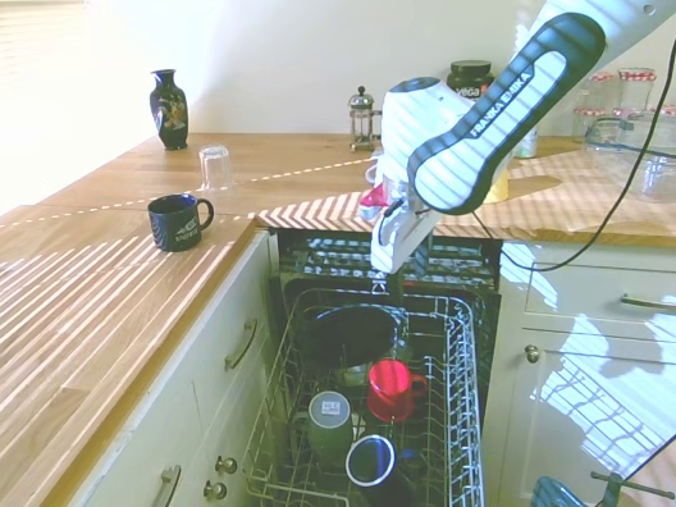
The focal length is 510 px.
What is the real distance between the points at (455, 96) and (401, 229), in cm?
19.4
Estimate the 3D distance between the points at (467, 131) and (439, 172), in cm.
5.5
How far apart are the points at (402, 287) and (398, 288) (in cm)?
0.6
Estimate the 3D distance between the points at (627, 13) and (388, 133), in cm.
29.8
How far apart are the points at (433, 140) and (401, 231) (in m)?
0.179
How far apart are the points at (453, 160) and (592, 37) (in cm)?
17.2
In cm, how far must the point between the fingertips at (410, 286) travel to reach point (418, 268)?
4.2
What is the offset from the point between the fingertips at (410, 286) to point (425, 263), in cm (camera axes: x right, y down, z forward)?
2.8, -3.7, 1.0
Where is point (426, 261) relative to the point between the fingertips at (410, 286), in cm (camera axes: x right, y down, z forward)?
3.0, -4.0, 0.7
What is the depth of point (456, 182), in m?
0.569
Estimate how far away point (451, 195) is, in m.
0.578
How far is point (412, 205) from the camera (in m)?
0.725
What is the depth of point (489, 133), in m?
0.538
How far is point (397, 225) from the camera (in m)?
0.709
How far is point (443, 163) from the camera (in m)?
0.571
